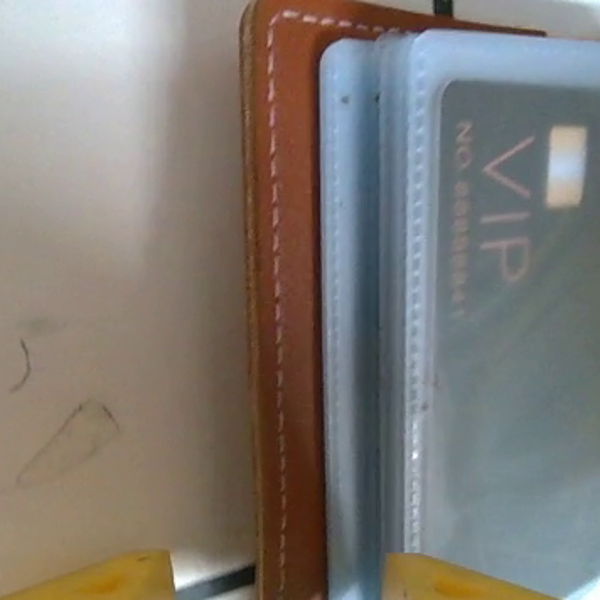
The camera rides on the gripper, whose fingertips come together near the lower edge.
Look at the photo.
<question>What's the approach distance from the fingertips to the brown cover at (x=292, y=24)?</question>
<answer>16 millimetres</answer>
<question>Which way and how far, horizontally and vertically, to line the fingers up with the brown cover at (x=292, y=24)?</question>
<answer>right 1 millimetre / up 71 millimetres</answer>
